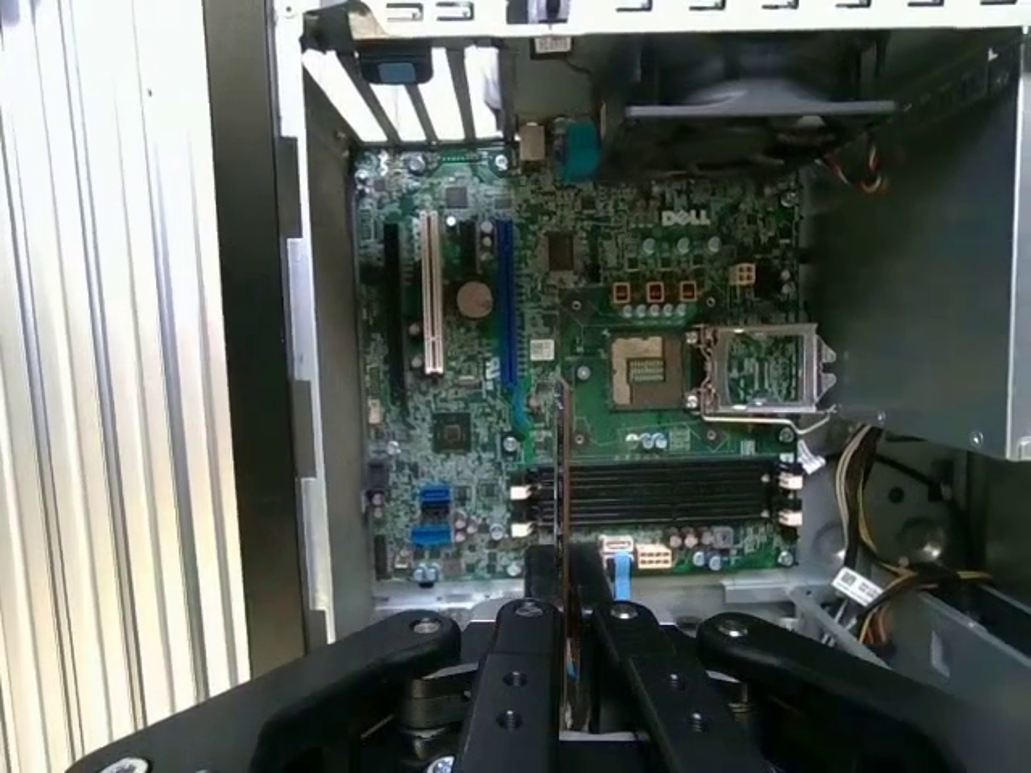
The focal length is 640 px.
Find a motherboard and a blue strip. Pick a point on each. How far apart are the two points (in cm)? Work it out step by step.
Motherboard: pixel (517, 285), depth: about 35.3 cm
Blue strip: pixel (621, 559), depth: about 34.7 cm
Gap in the image plane: about 16.0 cm
Depth gap = 35.3 - 34.7 = 0.6 cm
Total distance = sqrt(gap in the image plane^2 + depth gap^2) = sqrt(16.0^2 + 0.6^2) = 16.0 cm
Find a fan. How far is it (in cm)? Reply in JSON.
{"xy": [706, 105], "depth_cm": 20.9}
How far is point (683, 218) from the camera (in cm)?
35.0
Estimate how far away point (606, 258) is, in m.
0.35
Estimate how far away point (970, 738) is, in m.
0.08
